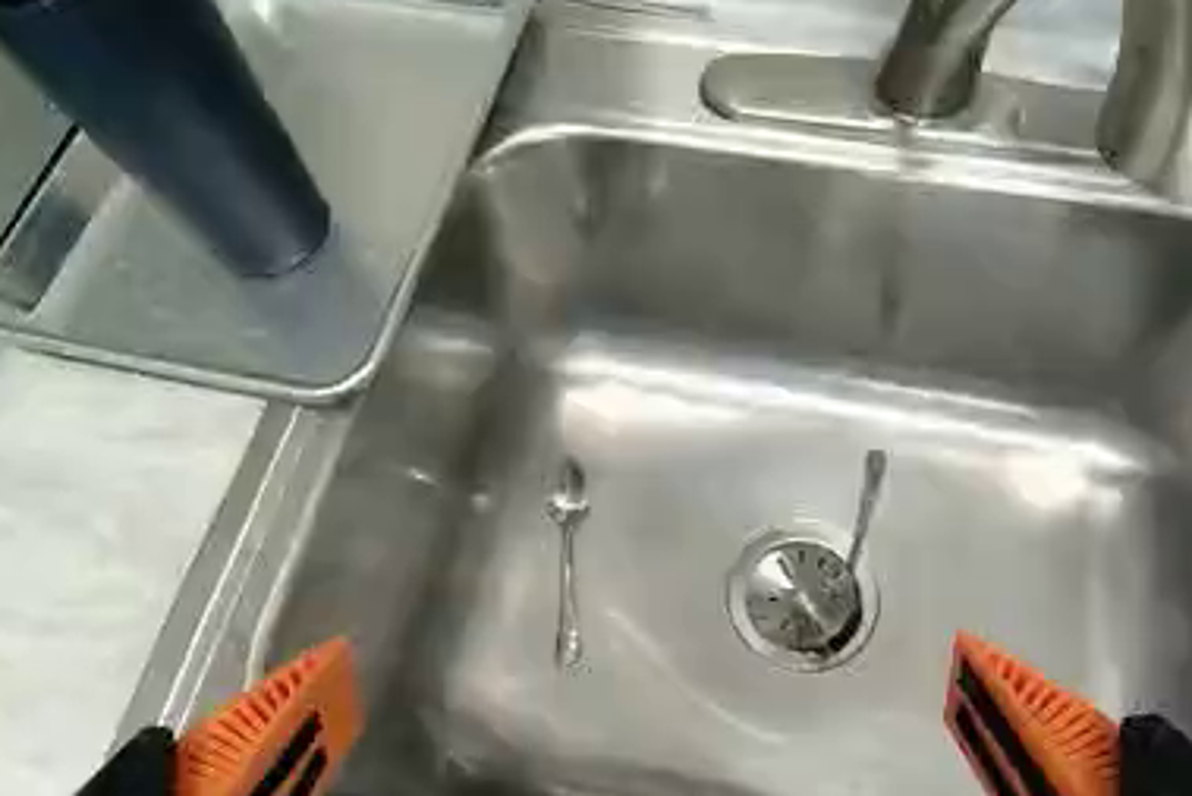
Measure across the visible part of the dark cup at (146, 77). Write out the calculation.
Actual size ≈ 7.8 cm
Opposite edges: (88, 136), (215, 9)
Apparent size = √((215 - 88)² + (136 - 9)²) = 180 px
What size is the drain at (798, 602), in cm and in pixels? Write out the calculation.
Actual size ≈ 10.8 cm
Opposite edges: (740, 555), (858, 650)
Apparent size = √((858 - 740)² + (650 - 555)²) = 151 px
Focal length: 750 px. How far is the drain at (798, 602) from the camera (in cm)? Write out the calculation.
Distance = focal length × actual size / apparent size = 750 × 10.8 / 151 = 53.6 cm
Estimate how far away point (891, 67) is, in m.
0.423
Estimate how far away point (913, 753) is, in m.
0.512
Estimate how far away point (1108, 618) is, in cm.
52.8
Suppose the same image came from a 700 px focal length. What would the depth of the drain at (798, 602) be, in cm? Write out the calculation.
Distance = focal length × actual size / apparent size = 700 × 10.8 / 151 = 50.1 cm
